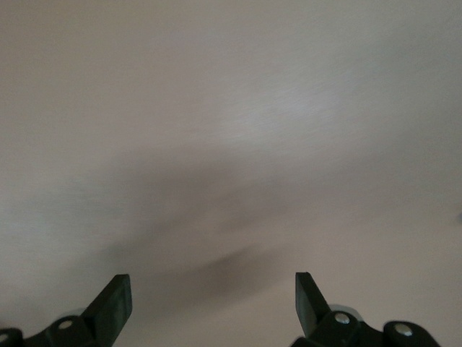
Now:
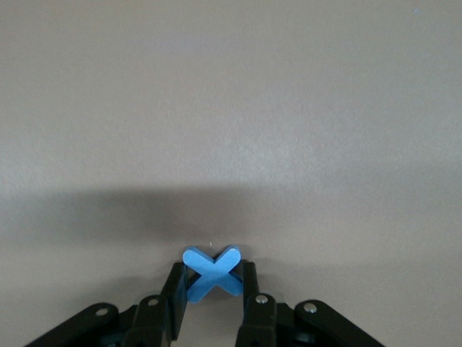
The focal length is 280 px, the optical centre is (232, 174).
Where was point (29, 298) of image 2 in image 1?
[399, 249]
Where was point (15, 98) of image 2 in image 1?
[342, 127]
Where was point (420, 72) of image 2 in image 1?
out of view
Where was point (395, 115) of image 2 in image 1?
out of view
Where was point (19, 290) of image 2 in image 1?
[391, 246]
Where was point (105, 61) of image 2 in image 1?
[390, 76]
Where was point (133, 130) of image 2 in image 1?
[426, 116]
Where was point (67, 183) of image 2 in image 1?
[396, 169]
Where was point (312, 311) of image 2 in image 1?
on the gripper
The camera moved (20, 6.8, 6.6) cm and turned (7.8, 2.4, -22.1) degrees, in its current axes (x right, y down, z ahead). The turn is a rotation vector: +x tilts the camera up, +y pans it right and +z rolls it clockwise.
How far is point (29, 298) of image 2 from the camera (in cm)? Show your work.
Same point in image 1: (399, 249)
Lens distortion: small
Corrected for the turn = (399, 249) rotated by (-7.8, -2.4, 22.1) degrees = (344, 347)
Disparity in x = 344 - 29 = 315 px
Pixels from centre = 344 - 232 = 112 px
Depth = (focal length * move right - pixels from centre * move ahead) / disparity = (280 * 20 - 112 * 6.6) / 315 = (5600 - 739.2) / 315 = 4860.8 / 315 = 15.4 cm
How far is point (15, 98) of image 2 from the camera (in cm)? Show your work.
Same point in image 1: (342, 127)
Lens distortion: small
Corrected for the turn = (342, 127) rotated by (-7.8, -2.4, 22.1) degrees = (331, 207)
Disparity in x = 331 - 15 = 316 px
Pixels from centre = 331 - 232 = 99 px
Depth = (focal length * move right - pixels from centre * move ahead) / disparity = (280 * 20 - 99 * 6.6) / 316 = (5600 - 653.4) / 316 = 4946.6 / 316 = 15.7 cm
